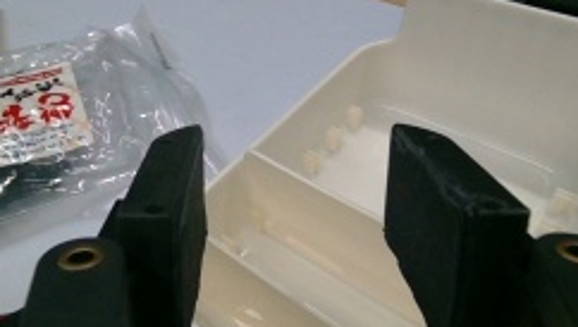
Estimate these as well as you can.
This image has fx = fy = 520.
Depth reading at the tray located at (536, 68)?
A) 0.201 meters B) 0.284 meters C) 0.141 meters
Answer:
B)
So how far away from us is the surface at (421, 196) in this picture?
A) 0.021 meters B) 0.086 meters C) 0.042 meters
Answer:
B)
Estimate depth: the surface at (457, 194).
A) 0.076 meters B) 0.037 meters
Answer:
A)
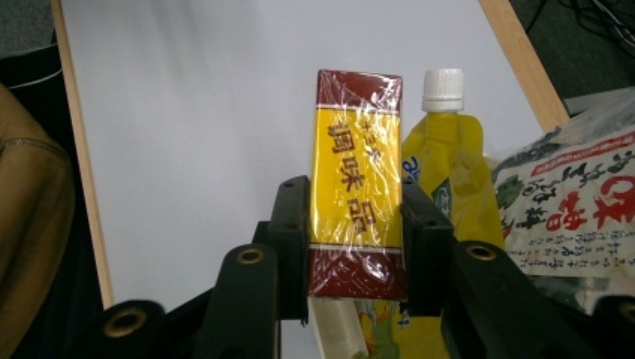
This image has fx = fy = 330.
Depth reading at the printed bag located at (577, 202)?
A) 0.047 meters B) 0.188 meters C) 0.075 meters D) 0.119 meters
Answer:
B)
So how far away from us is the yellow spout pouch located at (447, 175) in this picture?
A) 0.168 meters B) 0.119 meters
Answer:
A)
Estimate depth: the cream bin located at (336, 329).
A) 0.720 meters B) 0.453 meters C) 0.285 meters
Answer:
C)
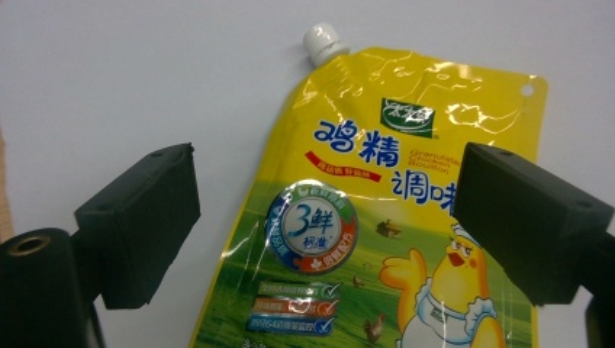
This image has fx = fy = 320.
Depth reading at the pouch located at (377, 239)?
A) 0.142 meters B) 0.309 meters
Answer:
A)
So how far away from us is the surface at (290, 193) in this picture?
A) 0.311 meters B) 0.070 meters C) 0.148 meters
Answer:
C)
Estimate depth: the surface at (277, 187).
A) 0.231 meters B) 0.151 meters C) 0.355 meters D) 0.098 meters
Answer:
B)
